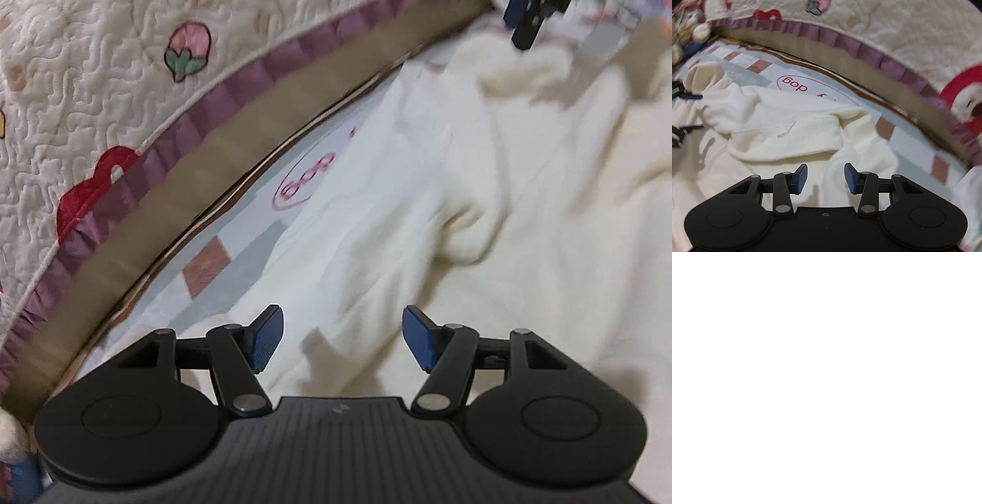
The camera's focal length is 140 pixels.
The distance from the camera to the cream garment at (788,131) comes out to 25 cm.
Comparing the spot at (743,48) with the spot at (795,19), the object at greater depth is the spot at (743,48).
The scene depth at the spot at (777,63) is 42 cm.
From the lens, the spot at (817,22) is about 29 cm away.
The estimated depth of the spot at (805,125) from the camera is 25 cm.
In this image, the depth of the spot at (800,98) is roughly 32 cm.
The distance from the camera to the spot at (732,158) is 24 cm.
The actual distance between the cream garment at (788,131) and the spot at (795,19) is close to 33 cm.
